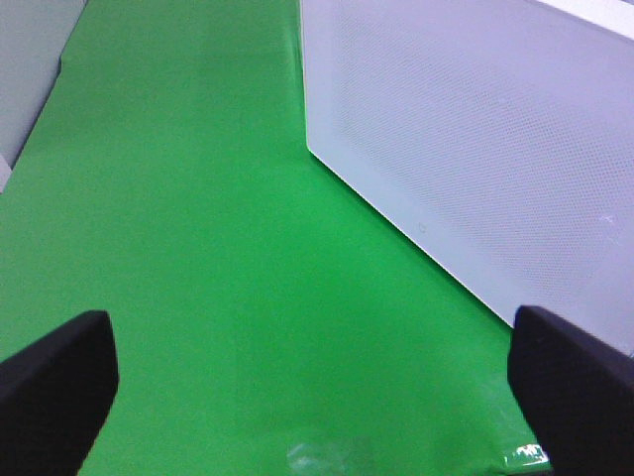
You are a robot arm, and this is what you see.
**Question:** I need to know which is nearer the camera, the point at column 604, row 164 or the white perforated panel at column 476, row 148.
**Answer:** point at column 604, row 164

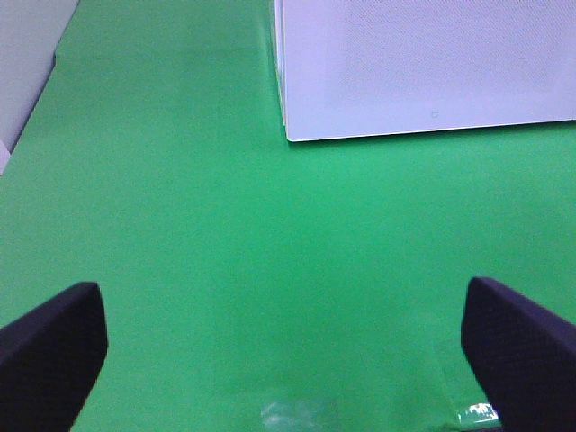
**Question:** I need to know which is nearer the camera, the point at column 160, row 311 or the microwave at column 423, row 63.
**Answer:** point at column 160, row 311

